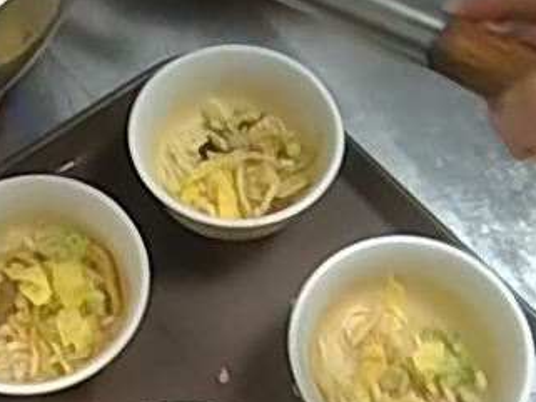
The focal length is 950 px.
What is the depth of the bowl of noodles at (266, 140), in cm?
60.7
